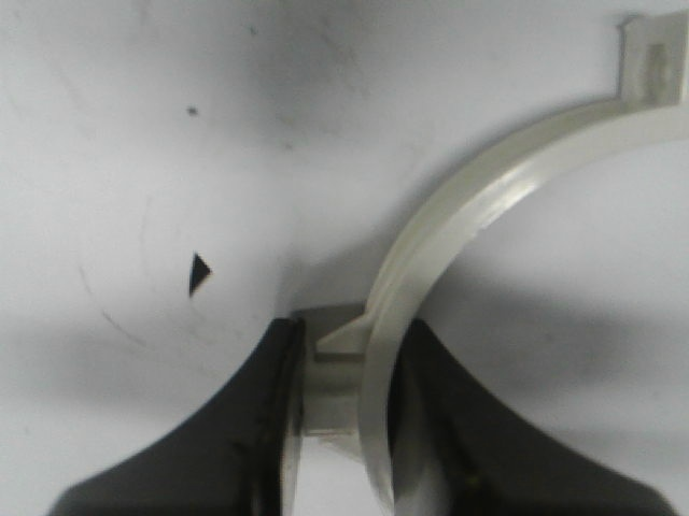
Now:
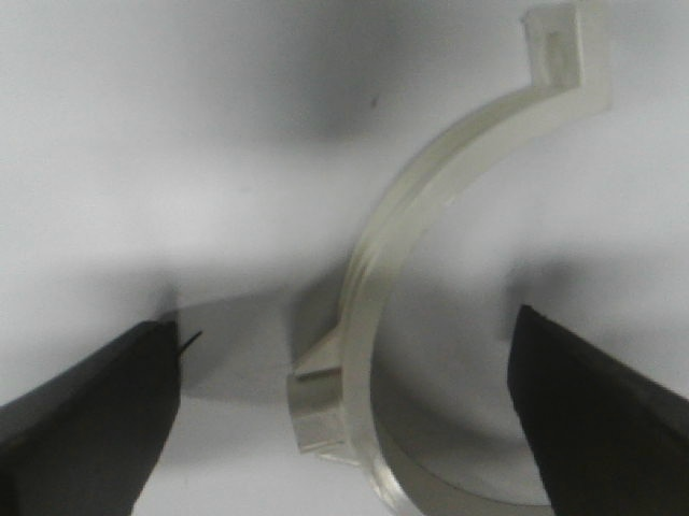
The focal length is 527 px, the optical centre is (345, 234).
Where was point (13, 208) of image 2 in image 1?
out of view
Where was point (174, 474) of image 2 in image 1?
out of view
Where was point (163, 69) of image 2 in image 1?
out of view
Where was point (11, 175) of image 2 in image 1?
out of view
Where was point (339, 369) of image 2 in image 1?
moved
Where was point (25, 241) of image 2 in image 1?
out of view
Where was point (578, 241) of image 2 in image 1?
out of view
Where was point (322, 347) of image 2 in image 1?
moved
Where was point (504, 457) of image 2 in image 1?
out of view
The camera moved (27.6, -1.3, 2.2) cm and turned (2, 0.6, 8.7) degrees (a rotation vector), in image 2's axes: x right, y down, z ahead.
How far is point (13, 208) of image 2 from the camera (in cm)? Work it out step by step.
In image 1: out of view, so can't triangulate
Depth ≈ 11.5 cm
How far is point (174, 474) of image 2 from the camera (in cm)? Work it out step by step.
In image 1: out of view, so can't triangulate
Depth ≈ 13.6 cm
